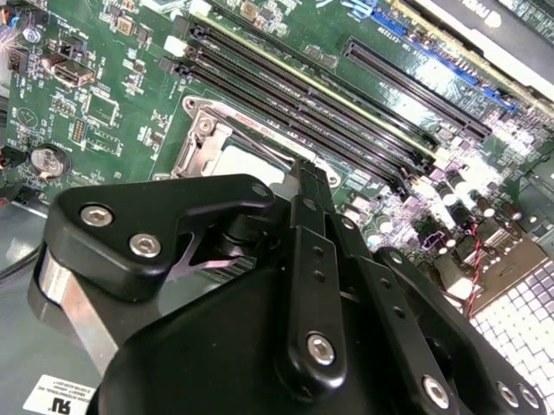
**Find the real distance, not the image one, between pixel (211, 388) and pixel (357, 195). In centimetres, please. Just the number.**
16.9

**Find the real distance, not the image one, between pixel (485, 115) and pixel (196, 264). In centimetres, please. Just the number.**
17.2

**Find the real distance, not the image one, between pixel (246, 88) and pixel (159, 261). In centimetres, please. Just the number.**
13.4

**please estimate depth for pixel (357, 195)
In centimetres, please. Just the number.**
20.9

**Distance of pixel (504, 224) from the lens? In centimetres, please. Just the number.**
20.9

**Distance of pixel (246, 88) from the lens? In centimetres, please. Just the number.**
18.3

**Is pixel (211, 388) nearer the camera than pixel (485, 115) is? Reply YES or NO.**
YES

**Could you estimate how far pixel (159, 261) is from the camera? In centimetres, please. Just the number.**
7.2

